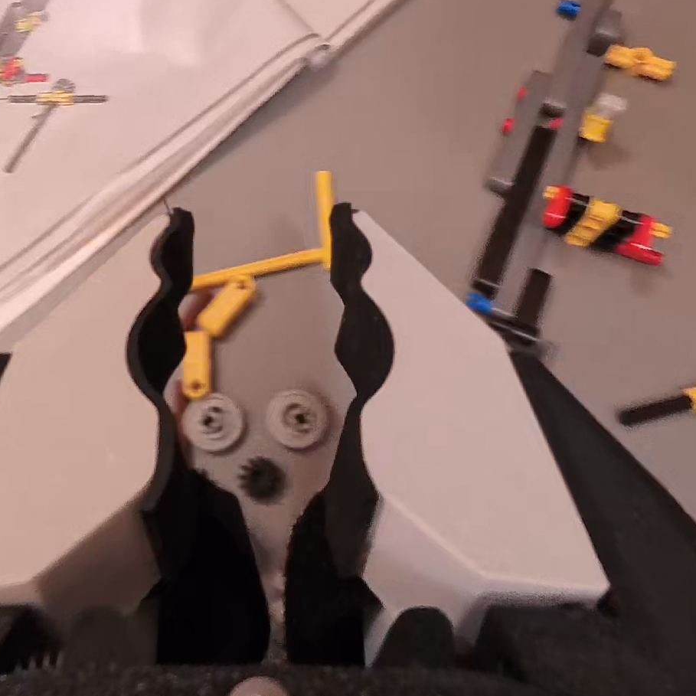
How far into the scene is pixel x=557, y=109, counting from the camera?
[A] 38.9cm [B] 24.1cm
B
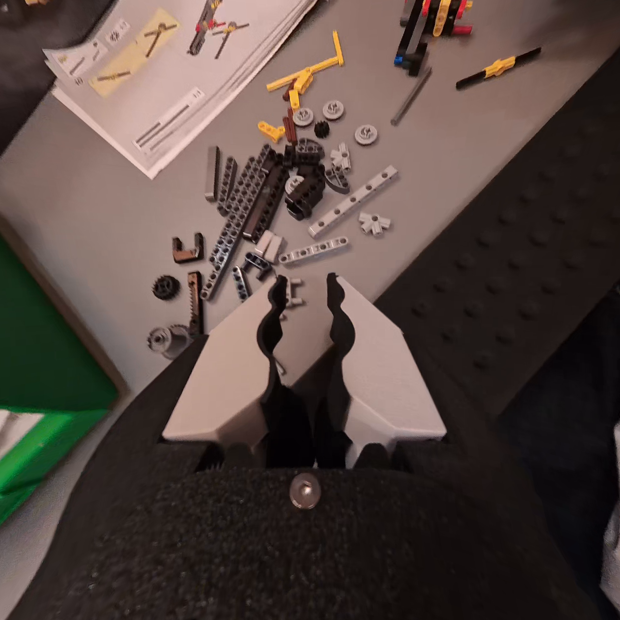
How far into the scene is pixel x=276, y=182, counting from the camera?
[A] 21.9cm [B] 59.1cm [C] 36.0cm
A
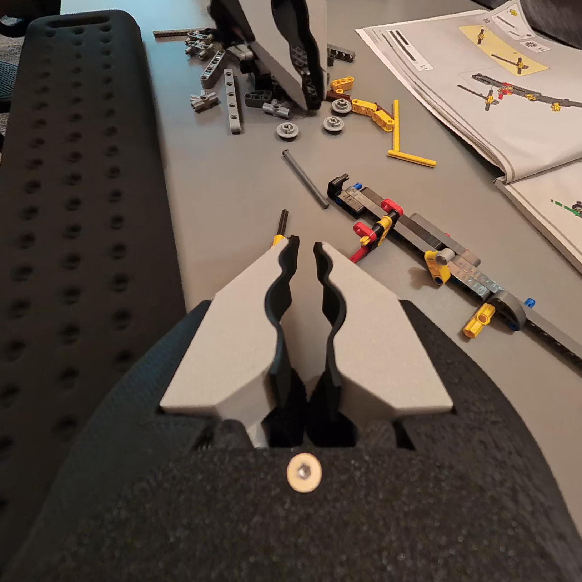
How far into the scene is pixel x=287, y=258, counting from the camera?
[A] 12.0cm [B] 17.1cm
A
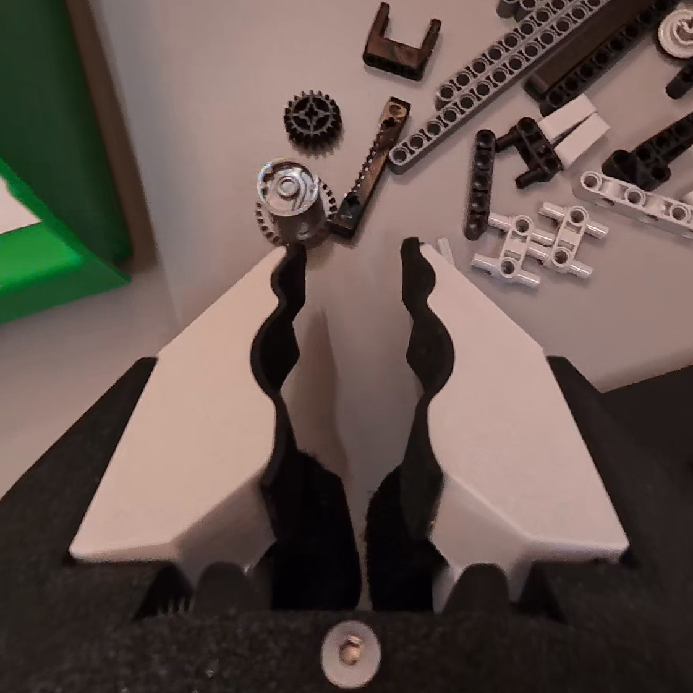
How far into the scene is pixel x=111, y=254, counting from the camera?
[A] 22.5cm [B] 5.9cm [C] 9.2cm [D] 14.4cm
D
